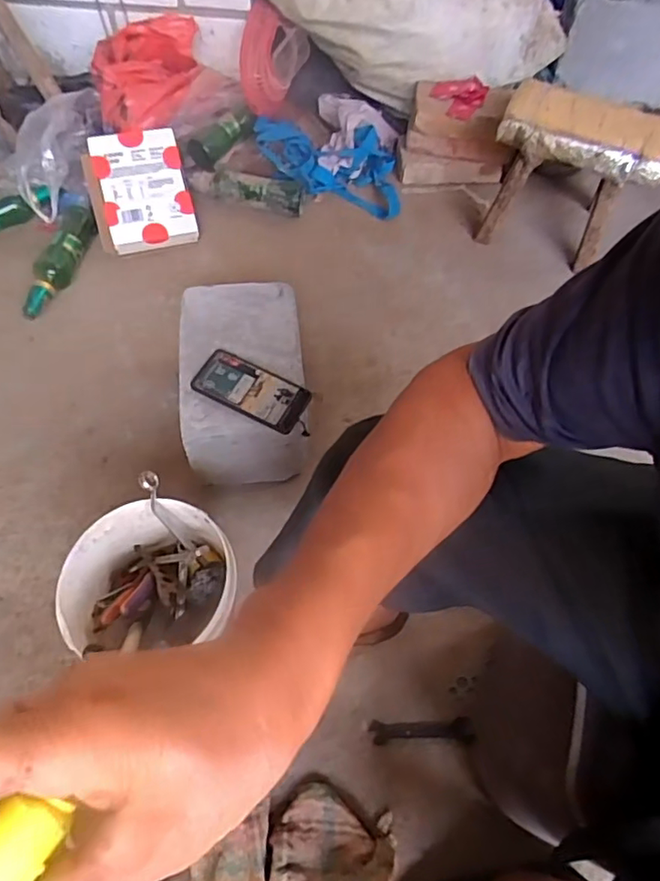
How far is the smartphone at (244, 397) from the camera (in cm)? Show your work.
Edge pixels: (201, 366), (302, 415)
Real size across the line of sight ≈ 16.0 cm
Size in pixels = √((302 - 201)² + (415 - 366)²) = 112 px
Focal length ≈ 560 px
Distance from the camera = focal length × real size / size in pixels = 560 × 16.0 / 112 = 80.0 cm
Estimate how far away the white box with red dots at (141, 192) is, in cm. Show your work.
Edge pixels: (125, 133), (153, 250)
Real size across the line of sight ≈ 25.0 cm
Size in pixels = √((153 - 125)² + (250 - 133)²) = 120 px
Distance from the camera = focal length × real size / size in pixels = 560 × 25.0 / 120 = 116.7 cm
